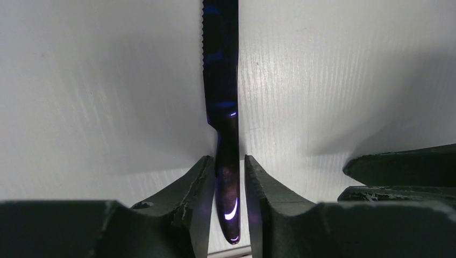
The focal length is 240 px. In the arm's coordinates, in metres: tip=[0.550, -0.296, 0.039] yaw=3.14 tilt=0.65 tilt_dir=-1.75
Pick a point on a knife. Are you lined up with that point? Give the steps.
Knife: at (220, 64)
Spot straight below the gripper: (221, 155)
Error right in the picture ≈ -0.001 m
Error up in the picture ≈ 0.055 m
Picture right, in the arm's axes = (cos(yaw), sin(yaw)) = (cos(3.14), sin(3.14)) = (-1.000, 0.002)
Picture up, in the arm's axes = (-sin(yaw), cos(yaw)) = (-0.002, -1.000)
Move = error right × picture right + error up × picture up = -0.001 × (-1.000, 0.002) + 0.055 × (-0.002, -1.000) = (0.001, -0.055) m
New position = tip + move = (0.550, -0.296) + (0.001, -0.055) = (0.551, -0.351) m
Distance to move = √(0.001² + (-0.055)²) = 0.055 m
Lined up (within 0.02 m)? 0.055 ≥ 0.02, so no
